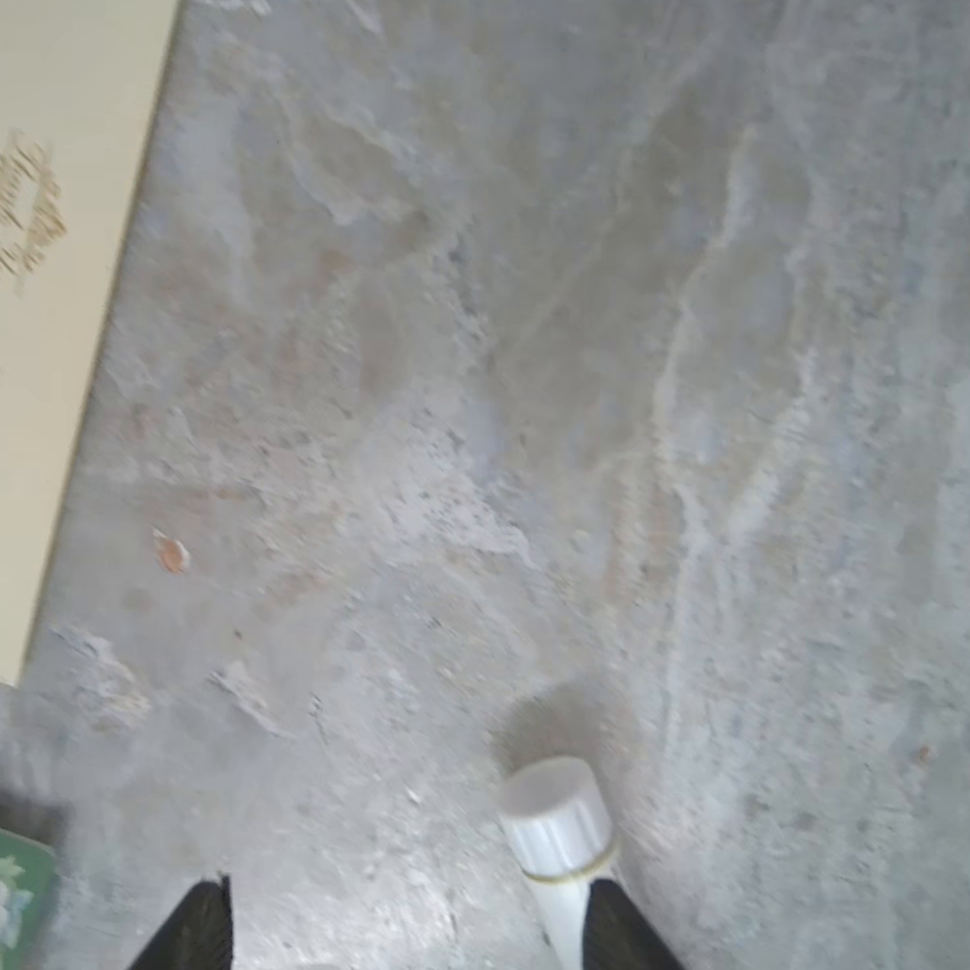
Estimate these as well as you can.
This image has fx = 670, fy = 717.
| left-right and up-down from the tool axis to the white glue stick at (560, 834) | 4.1 centimeters right, then 4.0 centimeters down |
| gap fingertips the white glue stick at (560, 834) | 7.4 centimeters |
